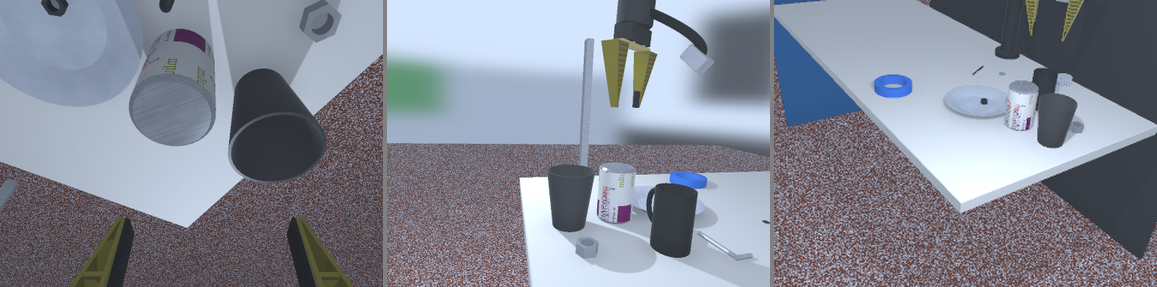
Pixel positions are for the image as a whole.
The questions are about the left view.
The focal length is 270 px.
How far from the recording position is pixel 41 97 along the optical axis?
331mm

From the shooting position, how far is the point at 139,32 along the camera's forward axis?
27.3 cm

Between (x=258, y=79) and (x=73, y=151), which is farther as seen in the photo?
(x=73, y=151)

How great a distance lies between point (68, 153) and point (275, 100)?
1.059 ft

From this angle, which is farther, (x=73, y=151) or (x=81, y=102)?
(x=73, y=151)

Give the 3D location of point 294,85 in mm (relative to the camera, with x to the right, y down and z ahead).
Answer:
(125, -70, 324)

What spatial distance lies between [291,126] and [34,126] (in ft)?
1.129

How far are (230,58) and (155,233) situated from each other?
157.1 cm

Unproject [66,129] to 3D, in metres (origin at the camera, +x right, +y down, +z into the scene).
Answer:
(-0.176, -0.020, 0.389)

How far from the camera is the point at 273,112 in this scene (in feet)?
0.735

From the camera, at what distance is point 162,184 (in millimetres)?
459

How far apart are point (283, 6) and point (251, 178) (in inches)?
6.96

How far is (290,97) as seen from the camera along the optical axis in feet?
0.823

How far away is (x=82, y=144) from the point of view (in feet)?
1.334

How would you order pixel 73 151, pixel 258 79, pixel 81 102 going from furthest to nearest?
1. pixel 73 151
2. pixel 81 102
3. pixel 258 79

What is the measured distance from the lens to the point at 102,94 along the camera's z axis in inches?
12.86

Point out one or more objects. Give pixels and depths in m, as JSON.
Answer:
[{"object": "cup", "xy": [273, 136], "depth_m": 0.317}, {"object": "plate", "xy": [54, 46], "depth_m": 0.305}, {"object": "nut", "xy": [326, 27], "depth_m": 0.270}, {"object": "can", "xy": [175, 90], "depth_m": 0.212}]

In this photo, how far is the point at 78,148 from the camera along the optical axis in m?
0.413
